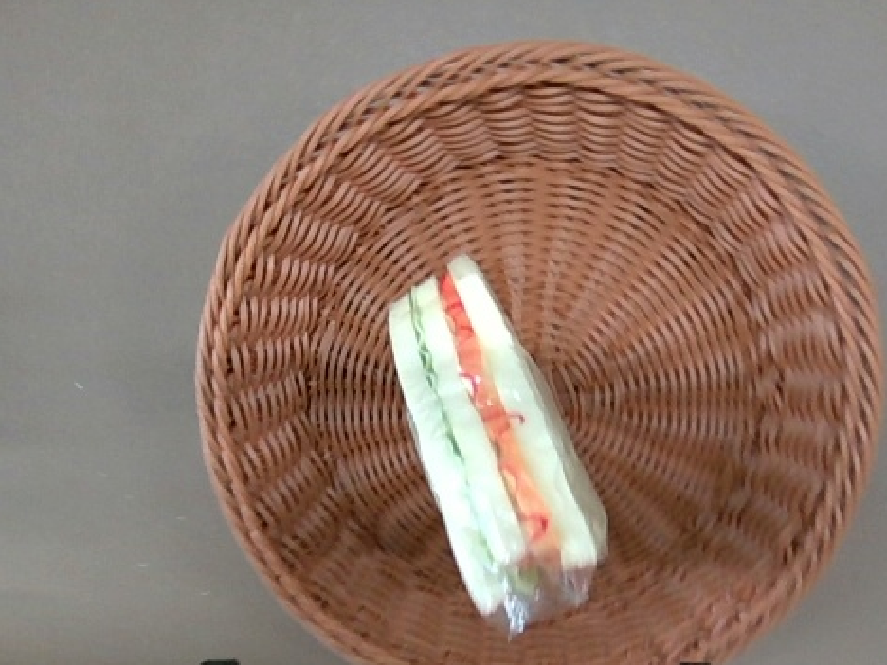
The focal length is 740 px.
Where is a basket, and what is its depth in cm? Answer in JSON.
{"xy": [743, 258], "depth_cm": 33.0}
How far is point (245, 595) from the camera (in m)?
0.399
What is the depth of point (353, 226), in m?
0.329
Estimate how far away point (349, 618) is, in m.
0.347
